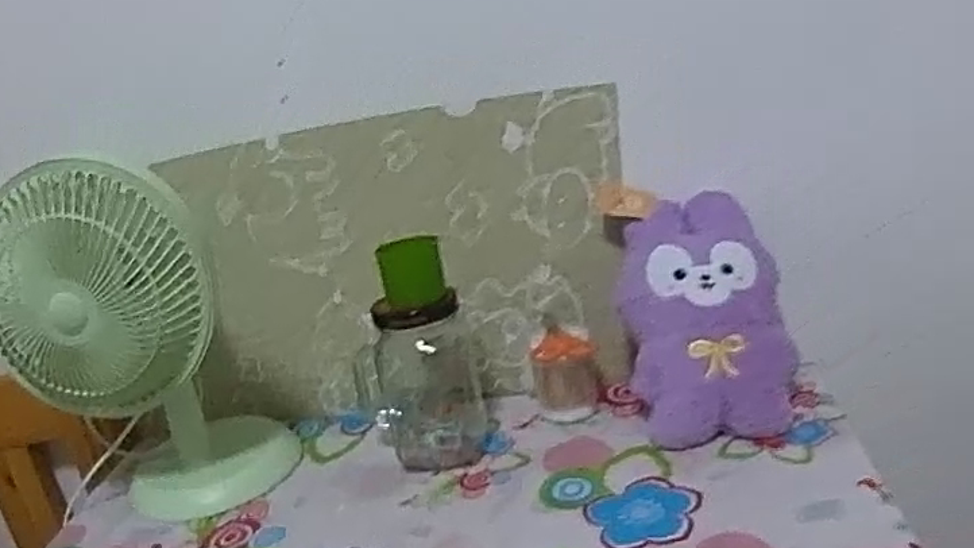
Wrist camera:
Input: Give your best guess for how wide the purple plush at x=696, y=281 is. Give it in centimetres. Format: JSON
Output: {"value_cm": 12.5}
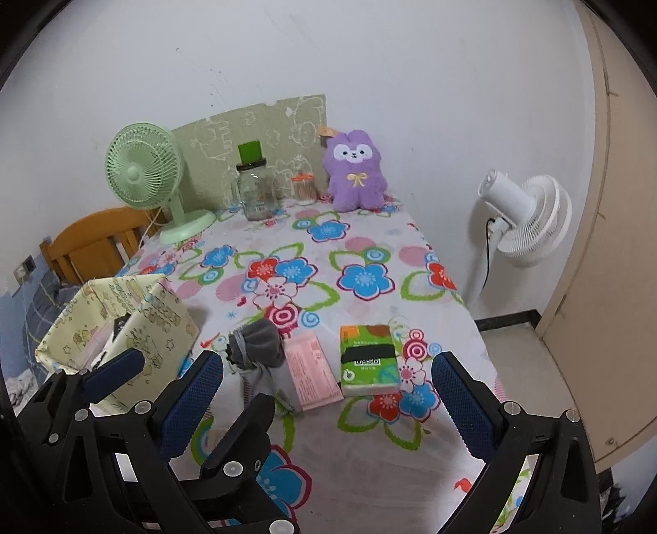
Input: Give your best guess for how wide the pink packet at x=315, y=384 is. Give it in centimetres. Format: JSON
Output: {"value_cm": 3.8}
